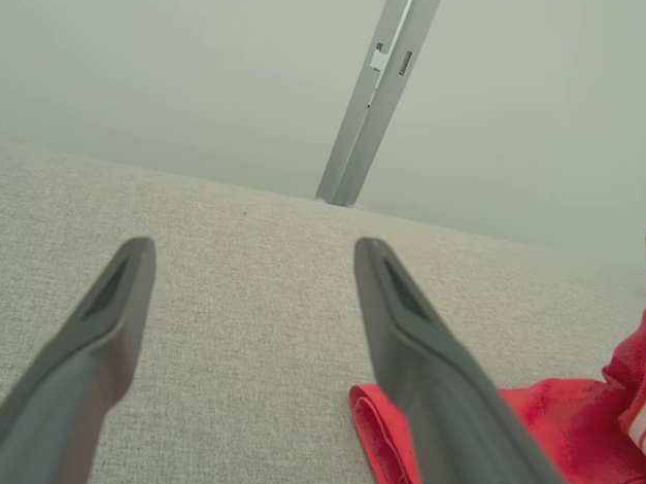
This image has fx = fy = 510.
From the viewpoint of this photo, the spot at pixel 587,122 is 891 mm away.
The spot at pixel 498,198 sits 932 mm from the camera.
The distance from the camera to the spot at pixel 284,345 is 303 mm.
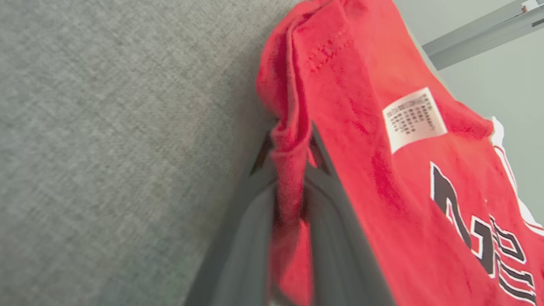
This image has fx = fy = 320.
From the viewpoint of this photo, the spot at pixel 155,130 is 93 mm away.
The spot at pixel 138,206 sits 87 mm from the camera.
The distance from the camera to the spot at pixel 17,243 is 69 mm.
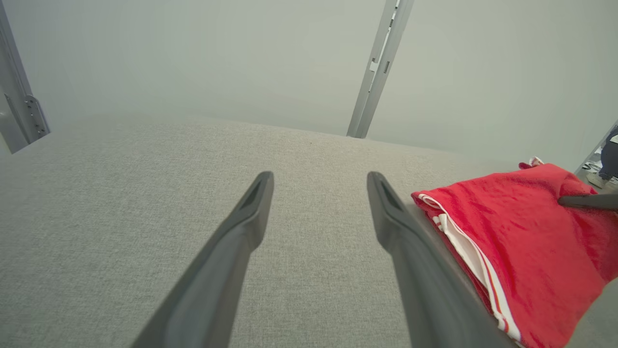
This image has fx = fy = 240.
From the viewpoint of this photo, the spot at pixel 188,170 is 297 mm away.
The spot at pixel 523,114 sits 837 mm from the camera.
The distance from the camera to the spot at pixel 288,95 is 735 mm.
